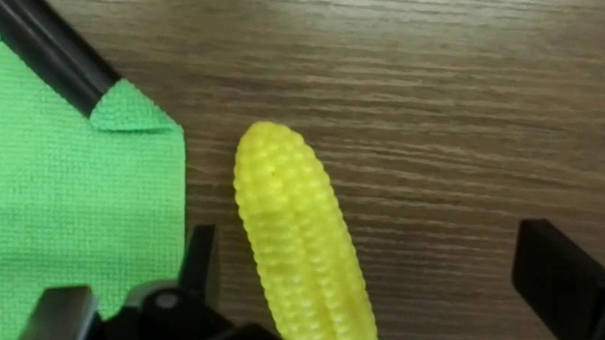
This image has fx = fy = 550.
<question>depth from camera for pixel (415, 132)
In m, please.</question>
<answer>0.201</answer>
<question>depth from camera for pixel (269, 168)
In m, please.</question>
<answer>0.162</answer>
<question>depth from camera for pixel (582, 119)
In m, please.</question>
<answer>0.207</answer>
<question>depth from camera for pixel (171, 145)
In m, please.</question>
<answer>0.189</answer>
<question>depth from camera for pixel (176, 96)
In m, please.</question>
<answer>0.189</answer>
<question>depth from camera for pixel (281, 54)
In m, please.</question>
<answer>0.192</answer>
